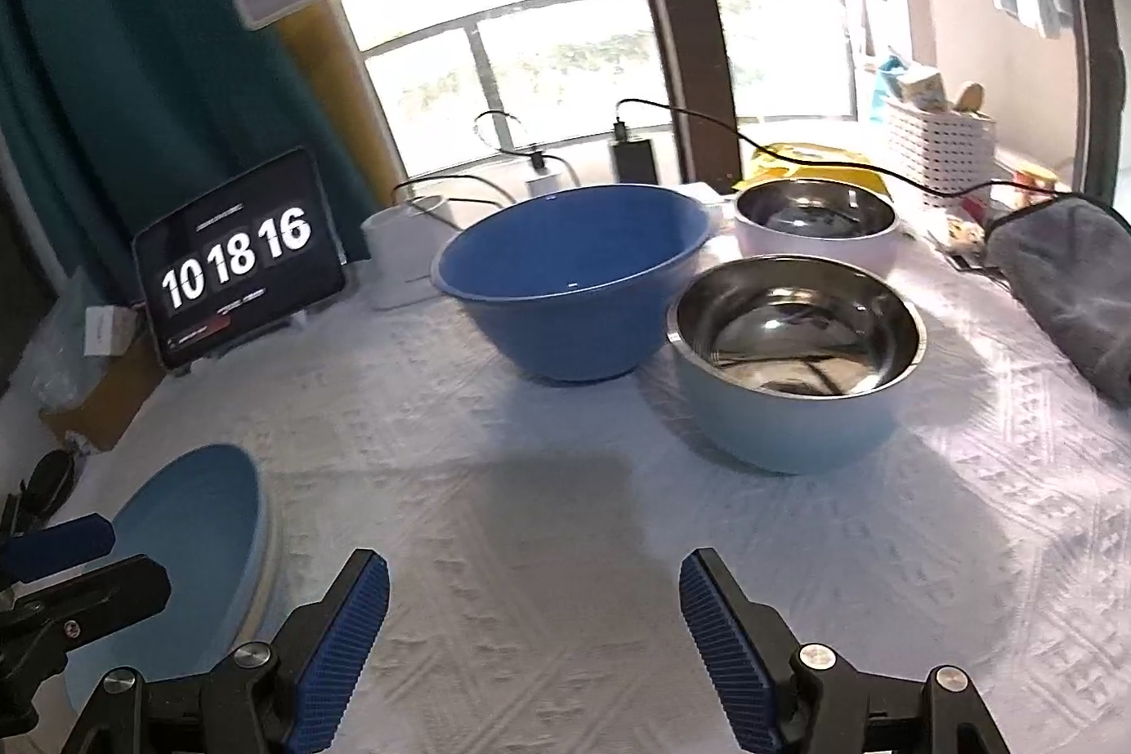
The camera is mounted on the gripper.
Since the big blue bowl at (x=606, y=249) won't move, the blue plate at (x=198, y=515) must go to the right in the image to meet it.
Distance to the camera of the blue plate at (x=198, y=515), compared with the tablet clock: closer.
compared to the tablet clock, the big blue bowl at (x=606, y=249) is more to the right in this shot.
